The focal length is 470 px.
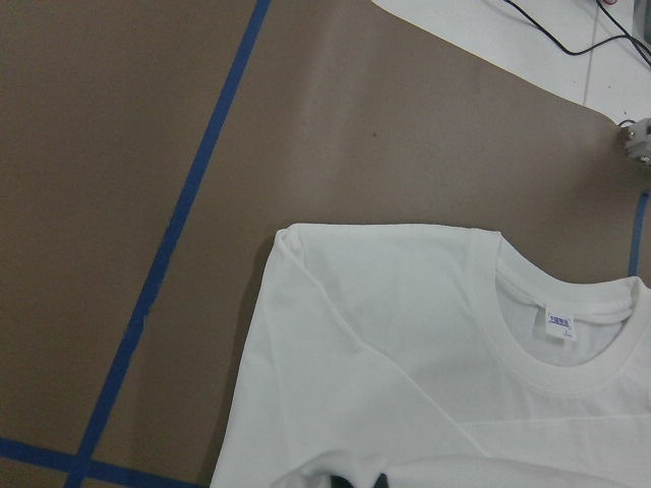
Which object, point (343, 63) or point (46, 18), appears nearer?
point (46, 18)

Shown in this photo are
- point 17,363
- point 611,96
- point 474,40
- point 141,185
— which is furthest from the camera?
point 611,96

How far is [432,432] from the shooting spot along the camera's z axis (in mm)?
353

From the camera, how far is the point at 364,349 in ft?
1.150

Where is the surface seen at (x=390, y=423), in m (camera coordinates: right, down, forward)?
(0.047, 0.129, 0.345)

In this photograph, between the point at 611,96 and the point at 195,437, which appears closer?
the point at 195,437

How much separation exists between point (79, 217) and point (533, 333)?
14.13 inches

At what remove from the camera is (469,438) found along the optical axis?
0.360 m

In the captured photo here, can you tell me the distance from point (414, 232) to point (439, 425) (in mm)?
149

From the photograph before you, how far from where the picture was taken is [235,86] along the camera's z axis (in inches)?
14.24

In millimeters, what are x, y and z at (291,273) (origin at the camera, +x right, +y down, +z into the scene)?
(-25, 20, 344)

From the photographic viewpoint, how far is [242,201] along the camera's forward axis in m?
0.346

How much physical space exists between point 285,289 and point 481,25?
448 mm

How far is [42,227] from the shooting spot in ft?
0.996

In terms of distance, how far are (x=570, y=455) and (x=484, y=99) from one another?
1.028ft

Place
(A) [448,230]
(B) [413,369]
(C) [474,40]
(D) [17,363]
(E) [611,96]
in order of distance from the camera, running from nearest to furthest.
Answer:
1. (D) [17,363]
2. (B) [413,369]
3. (A) [448,230]
4. (C) [474,40]
5. (E) [611,96]

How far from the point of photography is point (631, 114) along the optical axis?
630 mm

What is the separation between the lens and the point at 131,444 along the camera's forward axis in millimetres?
294

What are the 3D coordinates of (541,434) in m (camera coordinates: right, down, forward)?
(0.173, 0.151, 0.380)

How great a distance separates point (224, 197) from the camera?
0.342m

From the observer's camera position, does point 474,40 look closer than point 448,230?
No

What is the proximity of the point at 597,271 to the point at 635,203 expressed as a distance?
0.293 ft

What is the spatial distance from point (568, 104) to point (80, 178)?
43.4 centimetres
